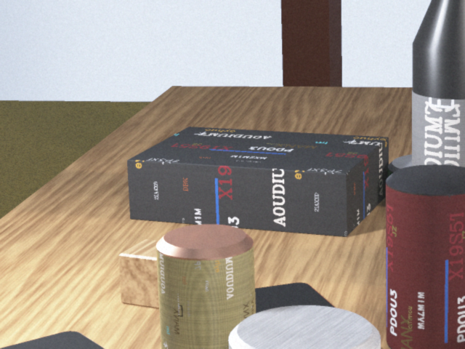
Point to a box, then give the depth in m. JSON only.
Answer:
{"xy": [260, 179], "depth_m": 1.149}

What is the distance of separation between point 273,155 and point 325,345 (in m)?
0.589

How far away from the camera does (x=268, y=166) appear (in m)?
1.154

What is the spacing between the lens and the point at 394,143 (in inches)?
57.79

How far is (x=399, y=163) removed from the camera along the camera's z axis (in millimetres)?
1239

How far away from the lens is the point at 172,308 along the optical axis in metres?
0.691

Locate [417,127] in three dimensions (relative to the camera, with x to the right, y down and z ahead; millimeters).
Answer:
(141, -36, 984)

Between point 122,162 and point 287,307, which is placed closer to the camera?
point 287,307

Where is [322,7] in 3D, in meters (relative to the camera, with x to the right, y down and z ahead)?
(0.243, -0.449, 3.473)

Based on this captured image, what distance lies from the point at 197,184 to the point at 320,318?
1.771ft

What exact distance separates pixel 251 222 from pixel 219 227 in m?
0.449

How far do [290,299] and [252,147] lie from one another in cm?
29.1

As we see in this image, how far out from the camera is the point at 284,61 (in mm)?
3532

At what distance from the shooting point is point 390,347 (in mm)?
875

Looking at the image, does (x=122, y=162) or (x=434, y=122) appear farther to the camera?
(x=122, y=162)

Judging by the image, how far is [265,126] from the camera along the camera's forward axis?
157.9 centimetres

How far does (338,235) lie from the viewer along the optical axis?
1135 millimetres

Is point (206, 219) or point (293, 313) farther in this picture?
point (206, 219)
